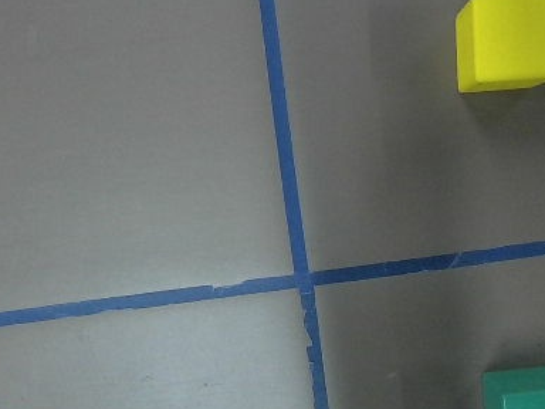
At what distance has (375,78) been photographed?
0.439m

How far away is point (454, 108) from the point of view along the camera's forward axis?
43.7 cm

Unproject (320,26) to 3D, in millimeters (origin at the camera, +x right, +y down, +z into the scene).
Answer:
(31, -115, 440)

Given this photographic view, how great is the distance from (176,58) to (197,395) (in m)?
0.229

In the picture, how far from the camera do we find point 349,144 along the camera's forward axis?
0.442 meters

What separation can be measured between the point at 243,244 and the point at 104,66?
0.491 feet

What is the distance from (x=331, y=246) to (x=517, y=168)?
13.3 centimetres

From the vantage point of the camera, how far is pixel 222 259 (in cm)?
44.9

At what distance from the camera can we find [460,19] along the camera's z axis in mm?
416

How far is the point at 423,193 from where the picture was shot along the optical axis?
0.440 meters

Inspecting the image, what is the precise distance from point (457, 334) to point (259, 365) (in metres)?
0.138

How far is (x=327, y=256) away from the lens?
17.53 inches

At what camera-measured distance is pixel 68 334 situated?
1.496ft

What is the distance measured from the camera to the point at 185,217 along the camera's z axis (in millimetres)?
449

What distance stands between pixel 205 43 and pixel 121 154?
9.2cm

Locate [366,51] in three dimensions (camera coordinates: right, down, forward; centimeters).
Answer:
(6.2, -9.9, 43.9)

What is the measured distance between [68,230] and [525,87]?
1.029ft

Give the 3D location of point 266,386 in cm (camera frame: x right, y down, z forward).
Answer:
(-0.5, 12.7, 45.1)
